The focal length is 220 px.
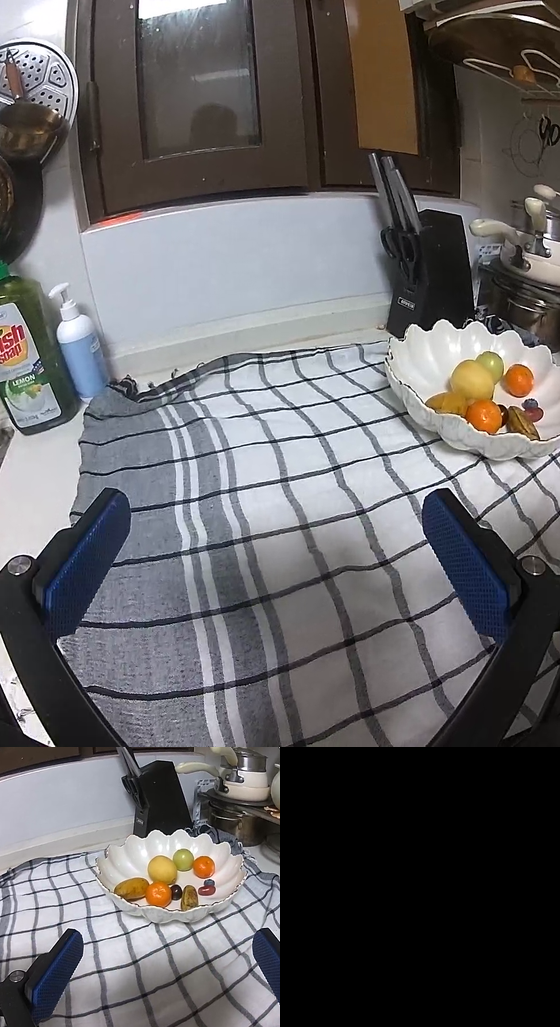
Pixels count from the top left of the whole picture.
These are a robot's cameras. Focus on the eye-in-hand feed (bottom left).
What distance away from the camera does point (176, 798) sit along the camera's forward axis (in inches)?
21.36

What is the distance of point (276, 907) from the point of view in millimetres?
339

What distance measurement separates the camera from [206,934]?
0.34 metres

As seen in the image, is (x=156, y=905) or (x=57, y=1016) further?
(x=156, y=905)

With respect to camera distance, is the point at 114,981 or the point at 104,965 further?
the point at 104,965

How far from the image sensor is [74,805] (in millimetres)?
572

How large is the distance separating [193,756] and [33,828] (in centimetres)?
56.5

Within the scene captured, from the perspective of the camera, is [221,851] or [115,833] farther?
[115,833]

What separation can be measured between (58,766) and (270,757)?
64.7 cm

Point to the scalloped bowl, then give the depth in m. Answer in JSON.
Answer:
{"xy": [221, 851], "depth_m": 0.452}

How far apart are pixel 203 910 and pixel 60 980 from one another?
9.64 inches

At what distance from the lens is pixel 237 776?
0.49 metres

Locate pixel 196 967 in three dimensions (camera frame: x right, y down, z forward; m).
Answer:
(0.078, 0.117, 0.290)

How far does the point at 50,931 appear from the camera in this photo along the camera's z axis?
0.37 meters

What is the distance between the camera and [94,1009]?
24.7 centimetres

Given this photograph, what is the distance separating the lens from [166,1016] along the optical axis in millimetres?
234

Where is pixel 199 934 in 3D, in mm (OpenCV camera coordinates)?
(95, 79, 339)

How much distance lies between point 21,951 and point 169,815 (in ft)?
1.59
